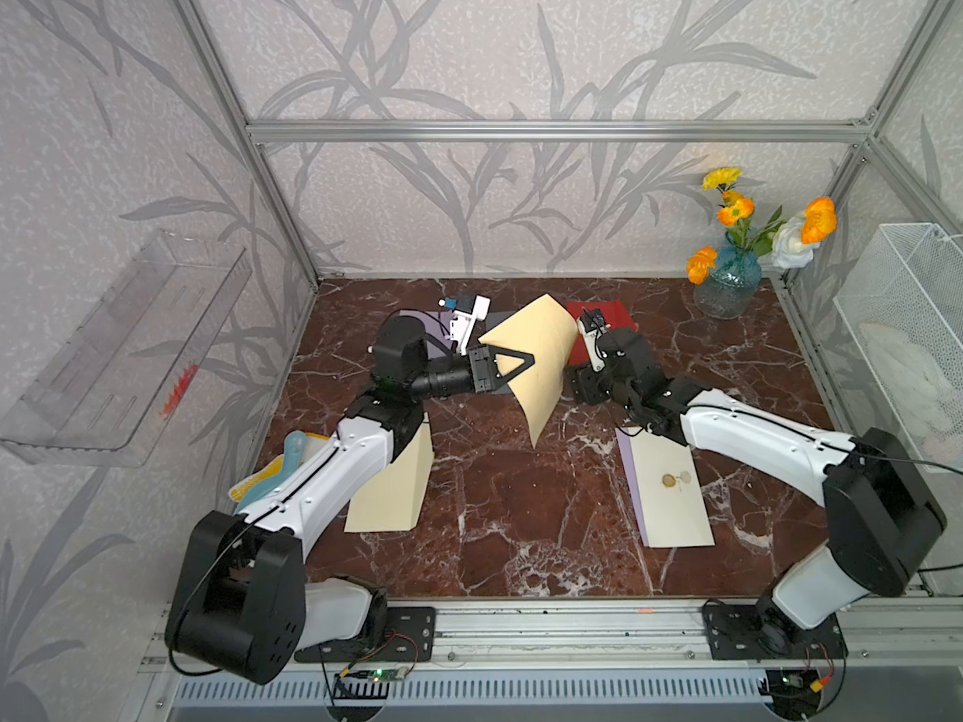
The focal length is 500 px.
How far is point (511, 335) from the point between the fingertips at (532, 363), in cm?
5.2
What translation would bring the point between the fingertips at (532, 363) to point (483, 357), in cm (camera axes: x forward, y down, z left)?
-6.4, -1.4, 6.6
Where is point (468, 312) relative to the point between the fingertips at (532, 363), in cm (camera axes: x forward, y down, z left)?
-2.6, -7.4, 9.1
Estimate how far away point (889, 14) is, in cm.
82.8
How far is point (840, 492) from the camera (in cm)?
44.4
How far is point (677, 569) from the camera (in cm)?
81.4
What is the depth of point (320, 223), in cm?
114.9
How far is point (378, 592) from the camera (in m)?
0.661
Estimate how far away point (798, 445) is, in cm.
50.7
